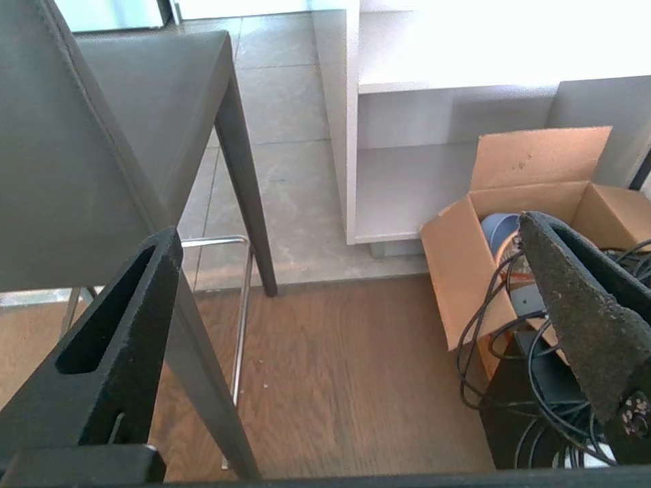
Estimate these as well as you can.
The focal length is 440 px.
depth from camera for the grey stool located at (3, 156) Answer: around 23.9 centimetres
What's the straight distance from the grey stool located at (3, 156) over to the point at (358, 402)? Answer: around 70.3 centimetres
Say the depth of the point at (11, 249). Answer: around 29.2 centimetres
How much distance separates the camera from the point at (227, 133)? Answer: around 65.7 centimetres
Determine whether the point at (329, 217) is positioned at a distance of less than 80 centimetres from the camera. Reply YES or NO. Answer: NO
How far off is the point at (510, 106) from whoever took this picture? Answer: around 109.4 centimetres
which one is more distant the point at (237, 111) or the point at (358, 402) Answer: the point at (358, 402)
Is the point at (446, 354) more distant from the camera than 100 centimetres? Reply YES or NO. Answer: NO
